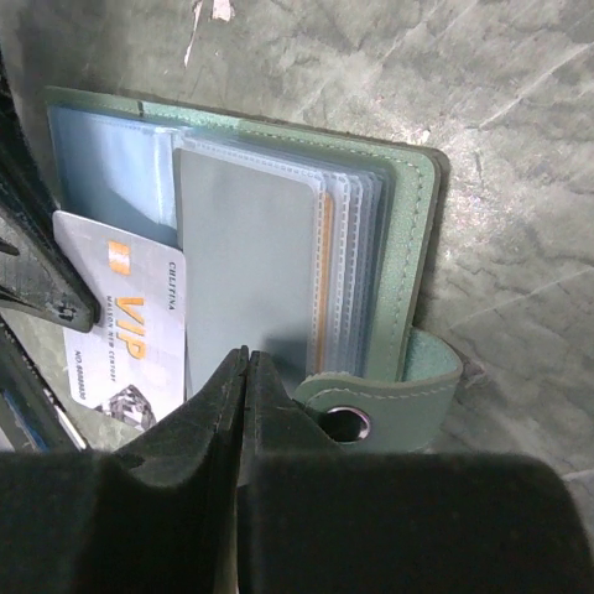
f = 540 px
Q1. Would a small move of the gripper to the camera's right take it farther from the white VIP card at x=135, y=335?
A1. yes

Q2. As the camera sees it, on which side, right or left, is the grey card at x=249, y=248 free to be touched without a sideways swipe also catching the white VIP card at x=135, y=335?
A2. right

